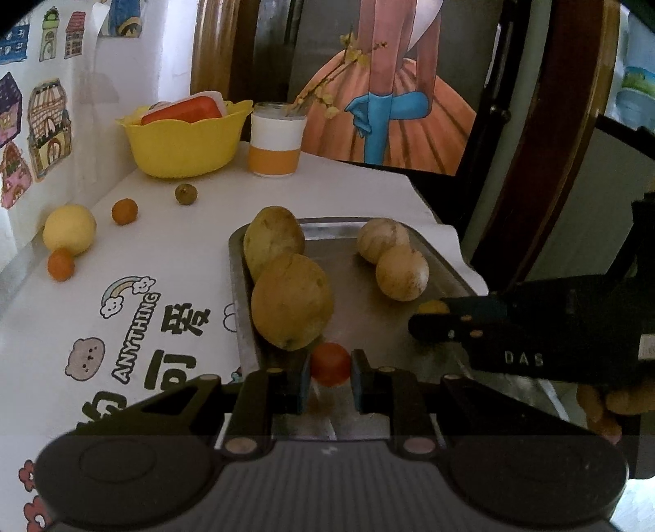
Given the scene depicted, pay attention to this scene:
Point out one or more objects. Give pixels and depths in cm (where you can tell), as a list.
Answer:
- yellow bowl (184, 147): 33.7 cm
- metal tray (348, 262): 29.6 cm
- yellow fruit (70, 234)
- white-and-orange jar (277, 139): 39.6 cm
- small red-orange fruit (330, 362): 14.5 cm

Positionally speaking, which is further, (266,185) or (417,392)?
(266,185)

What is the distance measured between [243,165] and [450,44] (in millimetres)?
728

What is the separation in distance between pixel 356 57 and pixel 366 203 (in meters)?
0.524

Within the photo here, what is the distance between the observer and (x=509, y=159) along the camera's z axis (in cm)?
83.7

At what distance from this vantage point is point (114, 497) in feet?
0.109

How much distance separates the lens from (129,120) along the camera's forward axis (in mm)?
351

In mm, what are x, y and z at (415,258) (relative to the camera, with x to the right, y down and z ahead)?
(72, -21, 246)

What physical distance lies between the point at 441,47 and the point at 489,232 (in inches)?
25.71

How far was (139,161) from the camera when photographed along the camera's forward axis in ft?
1.156

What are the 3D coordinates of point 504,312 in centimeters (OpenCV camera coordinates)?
(12.6, 2.1, 19.4)

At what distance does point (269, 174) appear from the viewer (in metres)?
0.431

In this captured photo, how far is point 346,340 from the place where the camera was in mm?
221

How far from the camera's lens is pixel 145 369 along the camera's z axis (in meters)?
0.170

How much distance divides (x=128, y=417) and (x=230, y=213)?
309mm

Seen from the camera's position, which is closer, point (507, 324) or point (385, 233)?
point (507, 324)

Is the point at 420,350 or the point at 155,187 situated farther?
the point at 155,187

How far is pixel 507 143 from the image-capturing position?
83.7 cm
